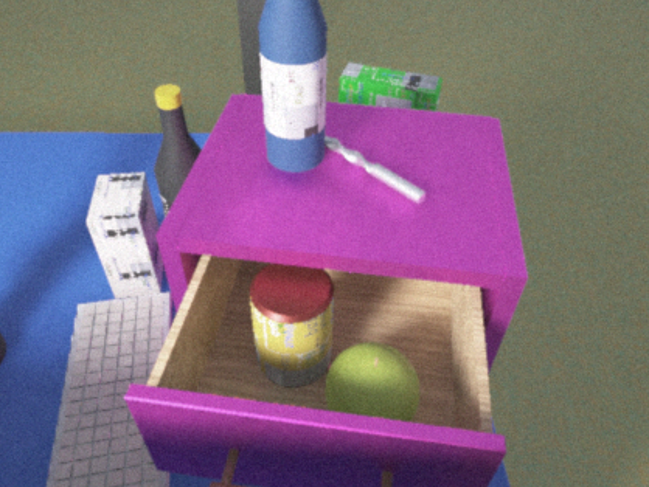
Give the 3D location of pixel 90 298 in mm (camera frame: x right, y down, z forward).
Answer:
(-346, 81, 810)

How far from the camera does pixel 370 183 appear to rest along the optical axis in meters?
0.530

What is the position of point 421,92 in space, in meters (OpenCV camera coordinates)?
(0.152, -0.237, 0.831)

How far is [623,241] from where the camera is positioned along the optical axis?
88.19 inches

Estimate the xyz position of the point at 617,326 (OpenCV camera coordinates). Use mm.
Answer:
(1047, 295, 1930)

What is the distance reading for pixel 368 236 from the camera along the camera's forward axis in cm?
47.7

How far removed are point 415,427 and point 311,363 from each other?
0.487 feet

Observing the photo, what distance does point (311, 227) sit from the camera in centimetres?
48.4

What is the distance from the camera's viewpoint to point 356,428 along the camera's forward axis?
1.224ft

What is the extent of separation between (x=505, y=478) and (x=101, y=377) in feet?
1.667

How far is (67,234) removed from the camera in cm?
90.3

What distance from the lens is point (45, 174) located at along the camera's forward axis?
1.016 meters

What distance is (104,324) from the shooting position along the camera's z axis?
75.6cm

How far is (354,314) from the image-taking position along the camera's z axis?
0.592 m
